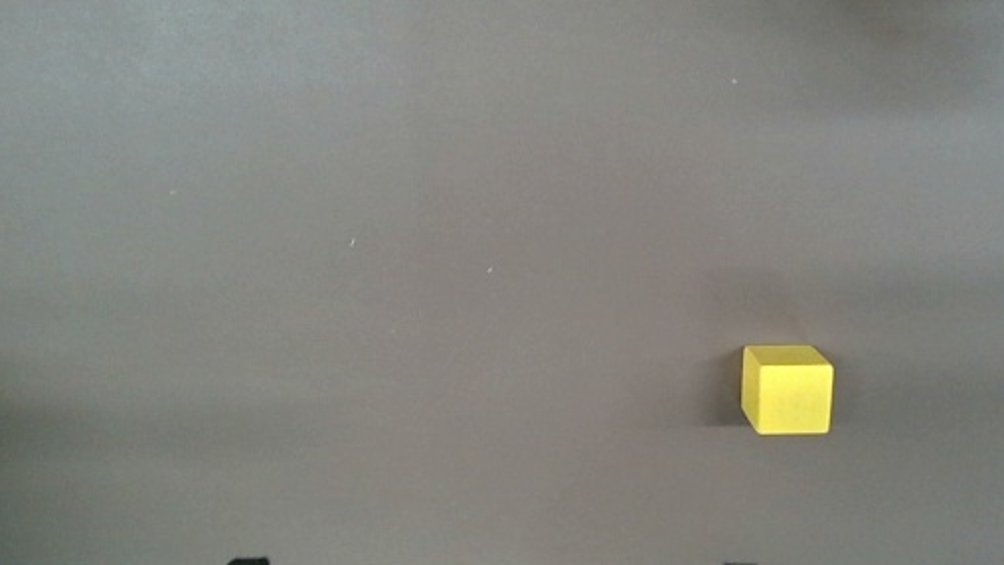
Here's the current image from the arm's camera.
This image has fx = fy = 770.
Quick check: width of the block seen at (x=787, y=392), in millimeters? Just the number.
63
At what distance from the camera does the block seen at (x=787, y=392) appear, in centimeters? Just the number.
51.3
